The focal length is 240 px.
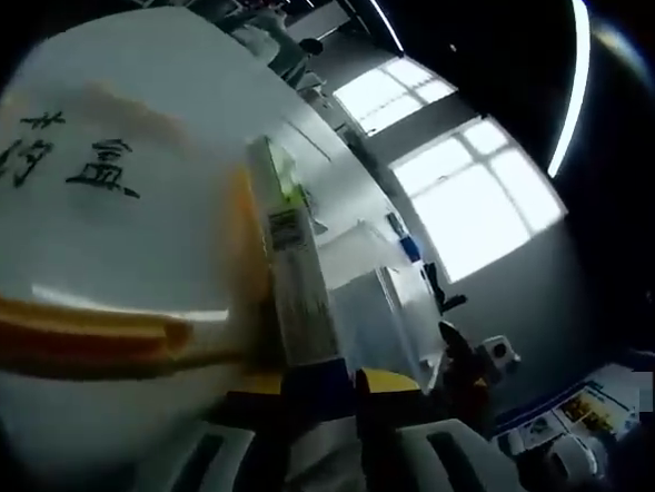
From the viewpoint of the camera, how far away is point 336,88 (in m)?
2.987

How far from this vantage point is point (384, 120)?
256.3 centimetres

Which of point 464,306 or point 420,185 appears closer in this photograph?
point 464,306

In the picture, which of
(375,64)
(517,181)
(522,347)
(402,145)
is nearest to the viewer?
(522,347)

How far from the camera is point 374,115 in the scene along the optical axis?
8.685ft

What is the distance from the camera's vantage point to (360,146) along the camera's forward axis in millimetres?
2588

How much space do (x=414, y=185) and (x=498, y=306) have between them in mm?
1450

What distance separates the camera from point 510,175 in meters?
1.778

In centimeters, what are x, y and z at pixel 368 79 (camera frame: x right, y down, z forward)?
(59.1, -247.1, 279.6)

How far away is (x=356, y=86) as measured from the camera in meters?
2.869

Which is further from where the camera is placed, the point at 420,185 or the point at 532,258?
the point at 420,185

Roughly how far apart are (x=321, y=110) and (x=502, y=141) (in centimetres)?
227.6

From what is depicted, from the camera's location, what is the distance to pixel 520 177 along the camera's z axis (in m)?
1.720

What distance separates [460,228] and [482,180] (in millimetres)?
578

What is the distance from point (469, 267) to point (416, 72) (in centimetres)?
271.3

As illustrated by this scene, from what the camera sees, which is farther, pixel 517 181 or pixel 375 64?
pixel 375 64

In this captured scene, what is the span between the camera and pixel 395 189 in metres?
2.324

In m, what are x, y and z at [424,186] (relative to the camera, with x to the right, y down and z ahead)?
(0.982, -0.620, 2.204)

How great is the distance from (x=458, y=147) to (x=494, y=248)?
44.87 inches

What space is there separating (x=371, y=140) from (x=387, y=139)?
0.618 feet

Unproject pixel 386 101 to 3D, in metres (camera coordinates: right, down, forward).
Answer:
(0.759, -1.906, 2.598)

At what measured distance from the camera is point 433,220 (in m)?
2.102

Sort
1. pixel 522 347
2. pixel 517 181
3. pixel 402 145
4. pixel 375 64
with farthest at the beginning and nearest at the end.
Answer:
1. pixel 375 64
2. pixel 402 145
3. pixel 517 181
4. pixel 522 347
